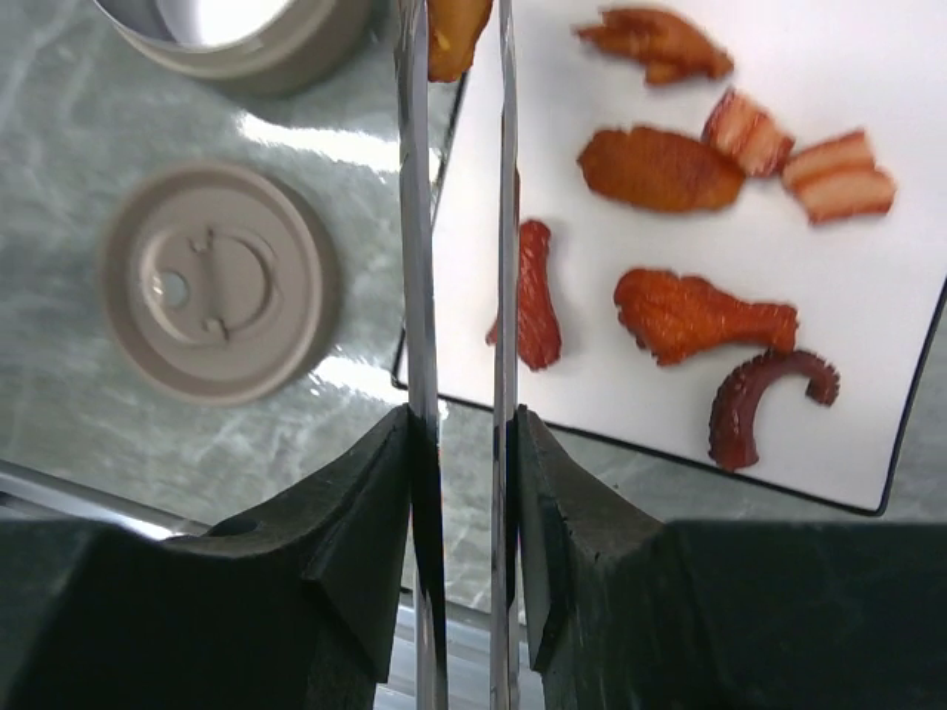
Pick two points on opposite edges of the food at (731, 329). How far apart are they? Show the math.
Actual size ≈ 7.0 cm
Opposite edges: (619, 310), (794, 340)
Size in pixels = sqrt((794 - 619)^2 + (340 - 310)^2) = 178 px
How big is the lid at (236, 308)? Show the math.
Actual size ≈ 11.2 cm
Opposite edges: (150, 179), (285, 380)
Size in pixels = sqrt((285 - 150)^2 + (380 - 179)^2) = 242 px
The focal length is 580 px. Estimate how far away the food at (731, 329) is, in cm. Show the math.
Distance from the camera = focal length * actual size / size in pixels = 580 * 7.0 / 178 = 22.8 cm
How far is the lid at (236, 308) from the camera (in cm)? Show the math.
Distance from the camera = focal length * actual size / size in pixels = 580 * 11.2 / 242 = 26.8 cm
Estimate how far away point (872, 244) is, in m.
0.236
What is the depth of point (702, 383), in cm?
24.9
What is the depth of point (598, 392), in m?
0.254
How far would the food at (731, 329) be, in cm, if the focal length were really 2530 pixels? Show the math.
Distance from the camera = focal length * actual size / size in pixels = 2530 * 7.0 / 178 = 99.5 cm
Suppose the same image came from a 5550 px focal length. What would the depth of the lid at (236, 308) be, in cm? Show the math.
Distance from the camera = focal length * actual size / size in pixels = 5550 * 11.2 / 242 = 256.9 cm
